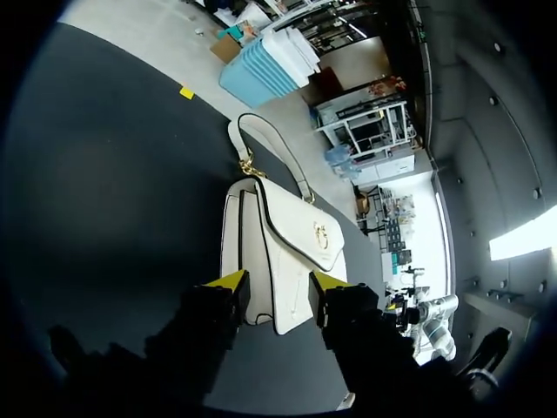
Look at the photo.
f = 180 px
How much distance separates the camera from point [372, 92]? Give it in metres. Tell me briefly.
Estimated at 2.74 m.
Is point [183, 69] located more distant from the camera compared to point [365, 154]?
No.
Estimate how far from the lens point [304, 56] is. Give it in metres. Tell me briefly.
Roughly 1.02 m from the viewpoint.
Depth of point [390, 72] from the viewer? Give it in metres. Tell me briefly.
That's 2.86 m.
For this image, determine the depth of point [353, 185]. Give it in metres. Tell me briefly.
The camera is 5.14 m from point [353, 185].
